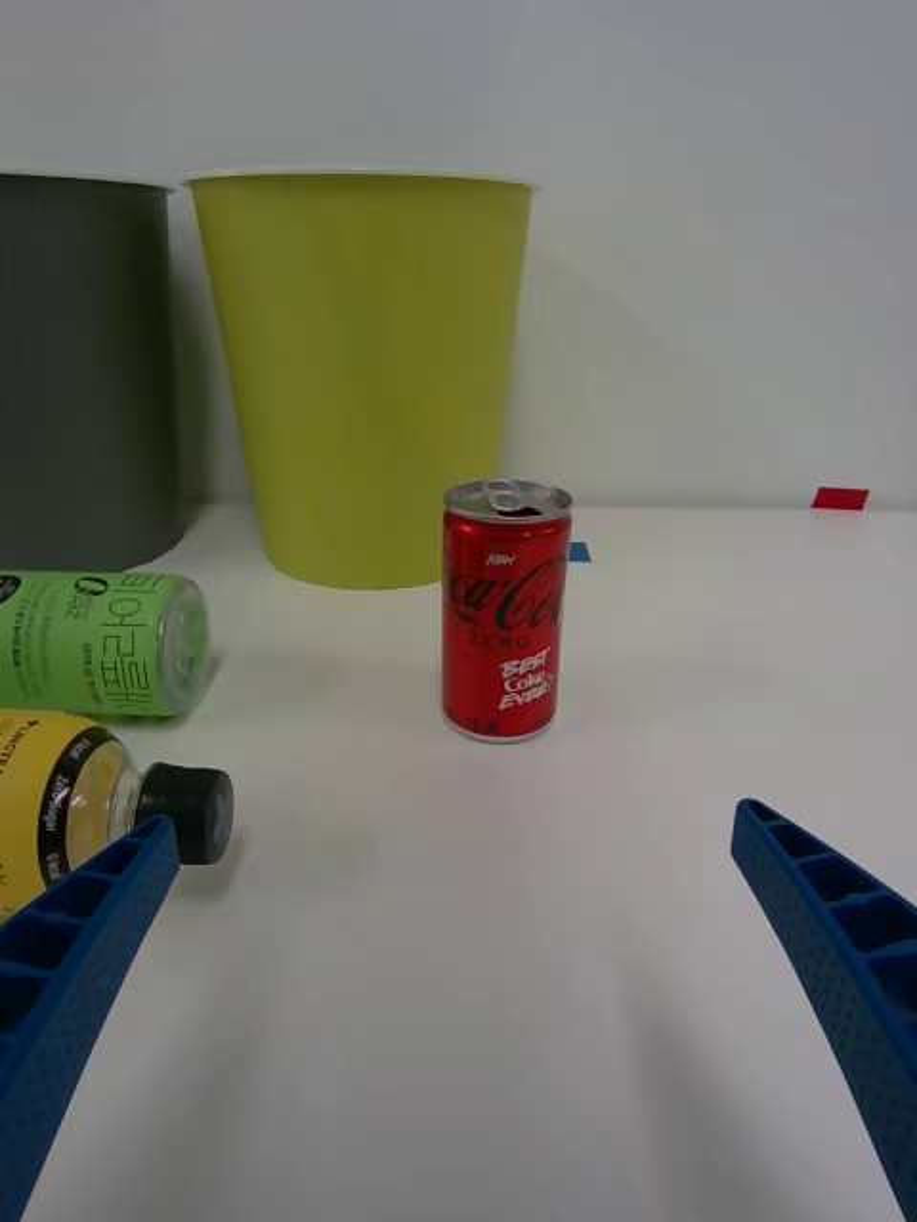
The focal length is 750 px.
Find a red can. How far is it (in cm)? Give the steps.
Location: (505, 608)
Edges: (500, 740), (508, 480)
Span in pixels = sqrt((508 - 500)^2 + (740 - 480)^2) = 260 px
Real span ≈ 11.1 cm
Depth = focal length * real span / span in pixels = 750 * 11.1 / 260 = 32.0 cm
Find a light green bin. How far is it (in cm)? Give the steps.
Location: (365, 373)
Edges: (361, 176), (361, 589)
Span in pixels = 589 - 176 = 413 px
Real span ≈ 22.6 cm
Depth = focal length * real span / span in pixels = 750 * 22.6 / 413 = 41.0 cm
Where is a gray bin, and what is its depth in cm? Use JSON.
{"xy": [86, 384], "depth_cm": 43.2}
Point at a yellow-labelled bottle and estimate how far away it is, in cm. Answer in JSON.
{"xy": [65, 806], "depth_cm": 21.9}
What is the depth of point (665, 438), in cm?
60.8
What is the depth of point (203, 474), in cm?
61.1
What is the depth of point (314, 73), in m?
0.488
